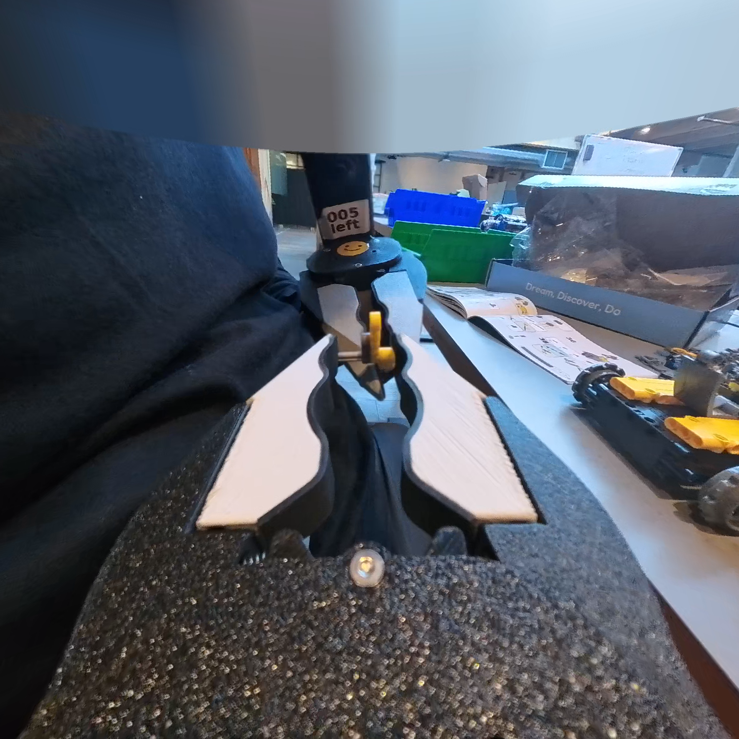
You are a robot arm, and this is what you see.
<question>What depth does the camera see pixel (x=48, y=211) at?
a: 6.2 cm
b: 11.3 cm</question>
<answer>b</answer>
<question>What depth does the camera see the open instruction booklet @ (x=540, y=331) at?
a: 143.9 cm
b: 40.4 cm
c: 76.2 cm
d: 271.8 cm</question>
<answer>b</answer>
<question>Let me know the depth of the grey axle @ (x=347, y=355).
a: 67.4 cm
b: 16.4 cm
c: 33.2 cm</question>
<answer>b</answer>
<question>Pixel (x=515, y=720) and pixel (x=44, y=418): which is further from the camera?
a: pixel (x=44, y=418)
b: pixel (x=515, y=720)</question>
<answer>a</answer>
<question>Any idea how far the grey axle @ (x=347, y=355) is from the open instruction booklet @ (x=540, y=331)?
a: 33.8 cm
b: 22.4 cm</question>
<answer>a</answer>
<question>For pixel (x=38, y=457) and pixel (x=455, y=217), which is farther from the camera?
a: pixel (x=38, y=457)
b: pixel (x=455, y=217)</question>
<answer>b</answer>
<question>what depth is pixel (x=21, y=310) at
a: 10.6 cm
b: 21.0 cm</question>
<answer>a</answer>
<question>Looking at this photo, what's the depth of pixel (x=173, y=466)?
a: 21.3 cm
b: 12.0 cm</question>
<answer>b</answer>
